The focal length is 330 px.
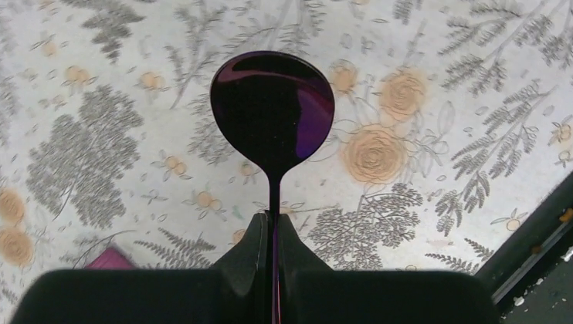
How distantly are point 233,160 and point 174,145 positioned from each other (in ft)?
0.15

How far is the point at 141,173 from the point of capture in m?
0.25

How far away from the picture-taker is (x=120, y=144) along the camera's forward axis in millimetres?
249

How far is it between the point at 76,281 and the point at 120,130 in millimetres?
239

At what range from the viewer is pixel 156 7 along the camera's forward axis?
0.716ft

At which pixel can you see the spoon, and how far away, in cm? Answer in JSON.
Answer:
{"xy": [272, 102], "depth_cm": 11.2}

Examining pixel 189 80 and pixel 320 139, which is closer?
pixel 320 139

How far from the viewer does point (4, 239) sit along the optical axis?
0.960 feet

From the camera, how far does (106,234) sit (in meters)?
0.27

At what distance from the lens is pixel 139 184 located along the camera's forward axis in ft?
0.84

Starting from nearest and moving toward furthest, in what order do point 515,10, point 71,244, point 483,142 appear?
1. point 515,10
2. point 483,142
3. point 71,244

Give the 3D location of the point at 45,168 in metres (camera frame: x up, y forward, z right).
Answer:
(-0.005, 0.265, -0.197)

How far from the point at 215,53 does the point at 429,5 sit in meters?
0.13

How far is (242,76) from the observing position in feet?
0.36

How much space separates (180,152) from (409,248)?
0.18 metres

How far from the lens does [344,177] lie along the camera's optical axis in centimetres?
23.0

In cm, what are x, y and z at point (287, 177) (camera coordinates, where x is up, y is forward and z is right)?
(-1.1, 23.6, 0.1)

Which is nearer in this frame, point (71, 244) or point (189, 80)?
point (189, 80)
